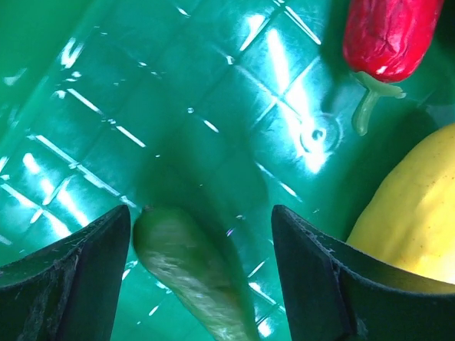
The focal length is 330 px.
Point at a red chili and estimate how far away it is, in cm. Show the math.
Location: (395, 4)
Edges: (349, 13), (433, 34)
Size in pixels = sqrt((433 - 349)^2 + (34 - 13)^2) = 87 px
True size ≈ 2.9 cm
Depth = focal length * true size / size in pixels = 330 * 2.9 / 87 = 11.0 cm
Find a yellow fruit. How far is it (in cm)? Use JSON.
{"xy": [445, 225], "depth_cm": 11.3}
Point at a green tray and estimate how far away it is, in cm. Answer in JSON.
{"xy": [88, 96], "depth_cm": 14.4}
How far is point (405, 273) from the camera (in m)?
0.08
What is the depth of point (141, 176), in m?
0.16
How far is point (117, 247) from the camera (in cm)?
12.4
